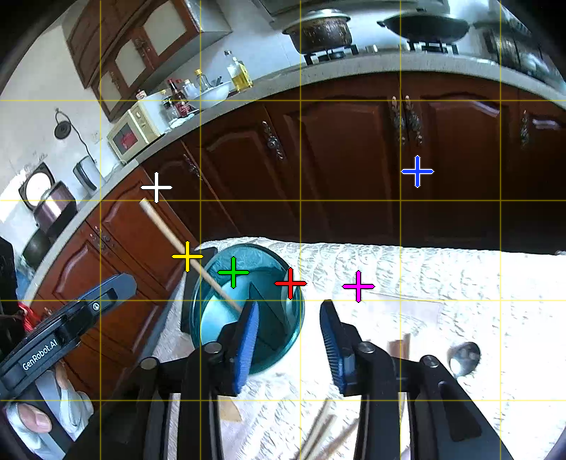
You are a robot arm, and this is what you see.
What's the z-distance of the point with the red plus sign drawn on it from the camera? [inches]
7.0

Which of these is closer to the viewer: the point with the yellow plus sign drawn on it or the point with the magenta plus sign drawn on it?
point with the yellow plus sign drawn on it

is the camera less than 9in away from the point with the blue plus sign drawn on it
No.

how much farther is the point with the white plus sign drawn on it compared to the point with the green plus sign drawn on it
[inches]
30.7

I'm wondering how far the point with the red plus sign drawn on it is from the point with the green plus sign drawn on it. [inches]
3.3

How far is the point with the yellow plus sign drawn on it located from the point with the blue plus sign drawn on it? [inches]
26.2

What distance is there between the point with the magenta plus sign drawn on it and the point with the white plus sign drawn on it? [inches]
46.0

